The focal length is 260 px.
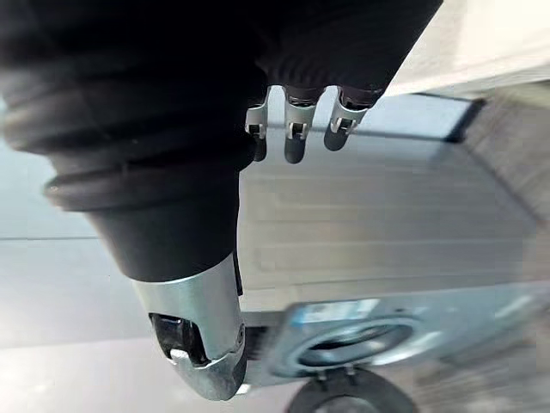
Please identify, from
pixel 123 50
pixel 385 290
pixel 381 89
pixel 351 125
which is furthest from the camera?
pixel 385 290

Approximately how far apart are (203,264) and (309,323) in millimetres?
394

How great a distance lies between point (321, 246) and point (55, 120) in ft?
1.39

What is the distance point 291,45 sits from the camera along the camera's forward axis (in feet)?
0.22

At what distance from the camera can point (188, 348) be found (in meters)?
0.07

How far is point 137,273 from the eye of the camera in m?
0.06

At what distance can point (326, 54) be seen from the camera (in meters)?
0.07

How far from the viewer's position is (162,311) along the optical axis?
63 millimetres

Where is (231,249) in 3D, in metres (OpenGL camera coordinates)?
(-0.009, -0.009, -0.065)

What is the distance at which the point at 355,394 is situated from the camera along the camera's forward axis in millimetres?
675

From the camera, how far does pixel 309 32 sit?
0.211 feet

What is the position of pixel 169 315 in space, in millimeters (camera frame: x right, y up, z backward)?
(-24, -25, -64)

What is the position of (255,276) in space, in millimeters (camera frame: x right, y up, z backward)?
(-20, -92, -387)

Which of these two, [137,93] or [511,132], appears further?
[511,132]

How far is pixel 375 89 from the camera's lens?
0.10 meters

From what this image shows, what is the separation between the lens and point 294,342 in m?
0.46

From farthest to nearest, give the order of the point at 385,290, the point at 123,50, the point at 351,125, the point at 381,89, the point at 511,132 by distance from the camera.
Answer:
the point at 511,132
the point at 385,290
the point at 351,125
the point at 381,89
the point at 123,50

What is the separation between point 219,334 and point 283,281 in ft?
1.08

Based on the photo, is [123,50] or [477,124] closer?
[123,50]

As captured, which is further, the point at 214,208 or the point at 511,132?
the point at 511,132

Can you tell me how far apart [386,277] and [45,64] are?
1.509 ft

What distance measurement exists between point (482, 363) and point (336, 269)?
813 mm

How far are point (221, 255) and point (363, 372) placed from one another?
2.685ft
